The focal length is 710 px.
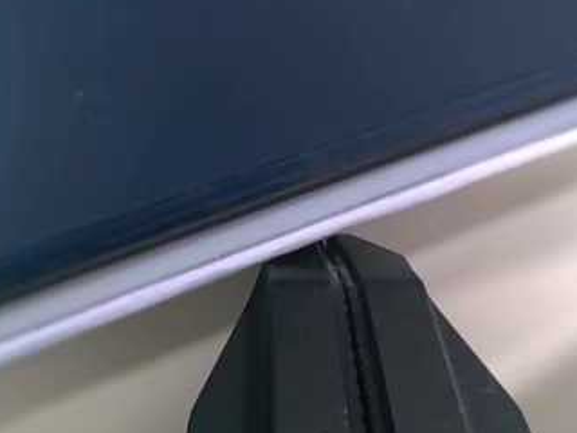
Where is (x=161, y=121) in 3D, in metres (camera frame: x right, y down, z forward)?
(-0.015, -0.011, 0.082)

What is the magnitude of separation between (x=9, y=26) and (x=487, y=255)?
8.3cm

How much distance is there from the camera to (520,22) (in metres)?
0.098

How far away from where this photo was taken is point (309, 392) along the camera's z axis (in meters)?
0.065

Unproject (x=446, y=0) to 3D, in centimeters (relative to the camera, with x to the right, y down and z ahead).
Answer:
(2.1, -2.8, 9.4)

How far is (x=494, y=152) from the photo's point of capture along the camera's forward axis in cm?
9.7

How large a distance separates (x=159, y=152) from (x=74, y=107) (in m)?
0.011

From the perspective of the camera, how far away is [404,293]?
0.255 ft

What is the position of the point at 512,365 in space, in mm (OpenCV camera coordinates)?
(38, 25, 121)

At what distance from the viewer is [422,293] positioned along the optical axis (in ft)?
0.256

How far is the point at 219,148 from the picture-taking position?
8.3 cm

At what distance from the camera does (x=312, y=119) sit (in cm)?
8.7

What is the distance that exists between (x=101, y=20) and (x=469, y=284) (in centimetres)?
7.4

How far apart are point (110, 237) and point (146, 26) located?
0.025 metres

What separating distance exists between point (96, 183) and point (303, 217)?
1.01 inches

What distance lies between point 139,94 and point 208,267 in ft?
0.073

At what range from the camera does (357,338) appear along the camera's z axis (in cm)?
7.3

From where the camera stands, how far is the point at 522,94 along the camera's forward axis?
0.097m
